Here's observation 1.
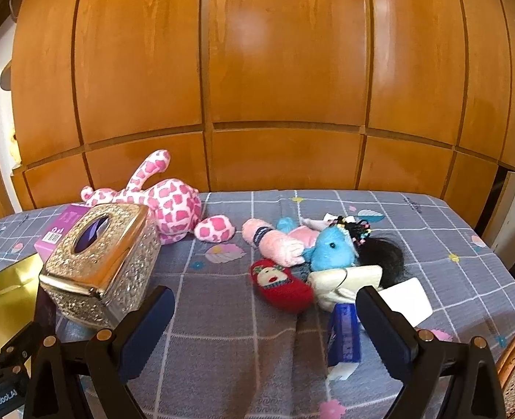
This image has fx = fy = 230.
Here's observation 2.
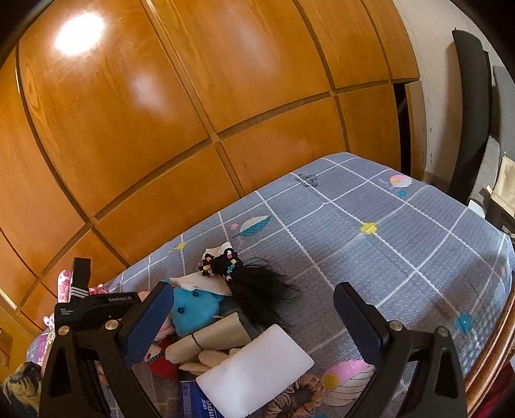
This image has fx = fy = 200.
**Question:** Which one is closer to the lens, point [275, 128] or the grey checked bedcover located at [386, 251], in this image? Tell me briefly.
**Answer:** It's the grey checked bedcover located at [386, 251].

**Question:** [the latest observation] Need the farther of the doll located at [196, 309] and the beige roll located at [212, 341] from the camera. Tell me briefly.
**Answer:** The doll is further away.

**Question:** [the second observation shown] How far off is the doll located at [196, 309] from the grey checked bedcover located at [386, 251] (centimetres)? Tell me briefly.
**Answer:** Estimated: 26.3 cm.

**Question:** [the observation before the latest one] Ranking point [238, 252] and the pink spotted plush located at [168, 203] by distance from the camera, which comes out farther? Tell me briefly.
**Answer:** I think point [238, 252].

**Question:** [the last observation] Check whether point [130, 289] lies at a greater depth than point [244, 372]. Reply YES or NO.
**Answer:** YES

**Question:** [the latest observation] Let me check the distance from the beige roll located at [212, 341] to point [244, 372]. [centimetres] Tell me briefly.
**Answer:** That's roughly 6.8 cm.

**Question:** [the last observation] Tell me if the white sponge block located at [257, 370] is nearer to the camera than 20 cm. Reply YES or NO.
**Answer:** YES

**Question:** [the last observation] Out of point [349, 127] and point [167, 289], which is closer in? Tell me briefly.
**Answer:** Point [167, 289] is nearer.

